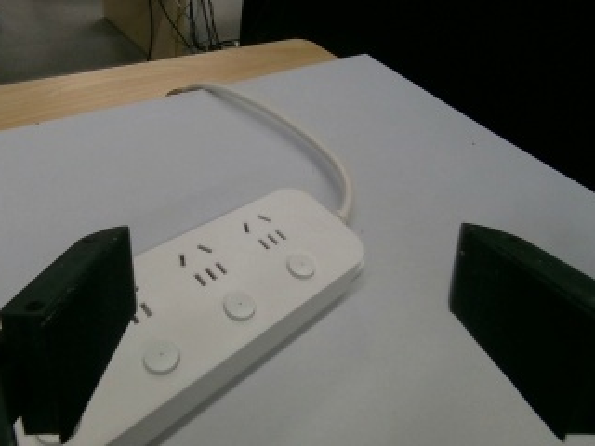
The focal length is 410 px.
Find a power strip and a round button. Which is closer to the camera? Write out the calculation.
Power strip: at (242, 277), depth ≈ 19.8 cm
Round button: at (162, 354), depth ≈ 16.3 cm
Depths: 16.3 < 19.8
Closer to the camera: round button
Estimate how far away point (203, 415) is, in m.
0.181
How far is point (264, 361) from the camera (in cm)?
20.4
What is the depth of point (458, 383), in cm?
21.4
